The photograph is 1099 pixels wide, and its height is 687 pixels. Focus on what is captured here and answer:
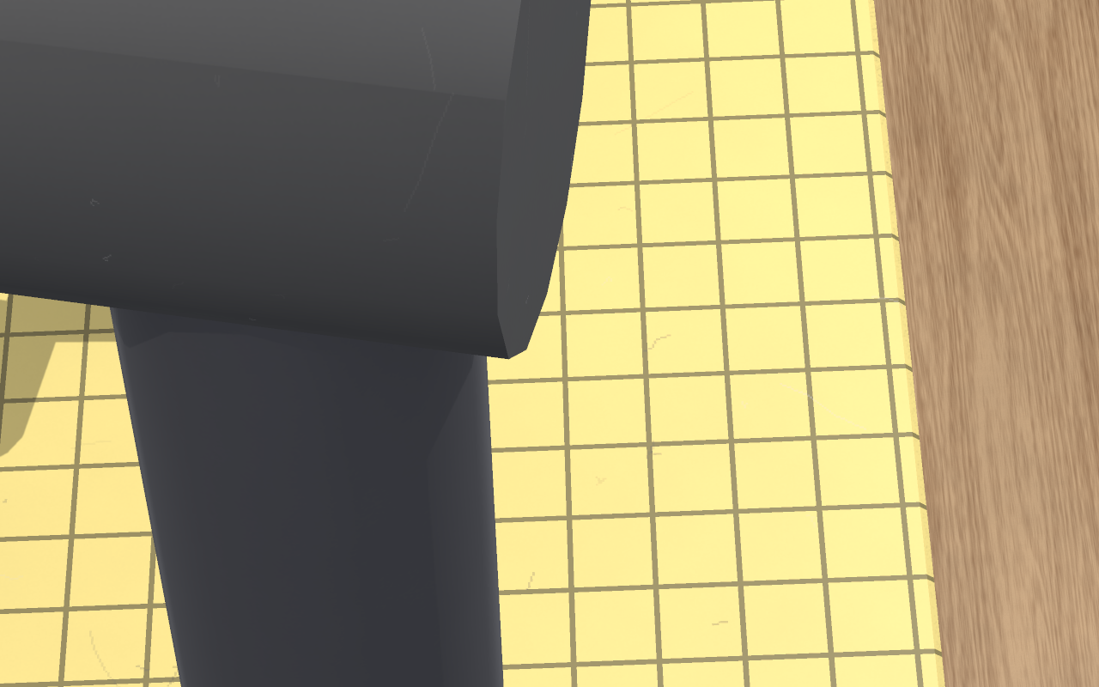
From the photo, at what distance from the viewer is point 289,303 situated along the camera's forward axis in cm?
48.3

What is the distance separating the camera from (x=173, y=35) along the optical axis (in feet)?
1.513

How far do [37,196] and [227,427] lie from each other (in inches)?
2.57

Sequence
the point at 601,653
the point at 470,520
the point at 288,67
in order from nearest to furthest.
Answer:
the point at 288,67 → the point at 470,520 → the point at 601,653

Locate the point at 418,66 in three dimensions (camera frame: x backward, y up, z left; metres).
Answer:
(-0.456, 0.039, 0.019)

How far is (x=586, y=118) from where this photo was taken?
3.109 ft

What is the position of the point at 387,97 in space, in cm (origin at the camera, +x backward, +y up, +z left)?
(-45.7, 3.5, 2.3)

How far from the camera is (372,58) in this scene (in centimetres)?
45.7

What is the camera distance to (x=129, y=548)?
869 mm

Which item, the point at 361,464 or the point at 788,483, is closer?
the point at 361,464

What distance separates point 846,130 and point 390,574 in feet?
1.357

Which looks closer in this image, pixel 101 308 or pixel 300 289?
pixel 300 289

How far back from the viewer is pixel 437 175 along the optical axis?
459 millimetres

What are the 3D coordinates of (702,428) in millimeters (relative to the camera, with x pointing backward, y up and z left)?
(-884, -24, -42)

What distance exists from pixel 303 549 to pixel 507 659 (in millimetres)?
306

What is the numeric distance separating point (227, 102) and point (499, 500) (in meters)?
0.421

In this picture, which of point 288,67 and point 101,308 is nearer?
point 288,67

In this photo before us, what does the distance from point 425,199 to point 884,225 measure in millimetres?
475

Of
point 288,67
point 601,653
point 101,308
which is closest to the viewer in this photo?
point 288,67

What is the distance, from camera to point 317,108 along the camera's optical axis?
1.507ft

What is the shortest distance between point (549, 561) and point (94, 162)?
410mm

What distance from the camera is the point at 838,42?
0.960 meters

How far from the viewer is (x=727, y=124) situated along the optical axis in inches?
37.18
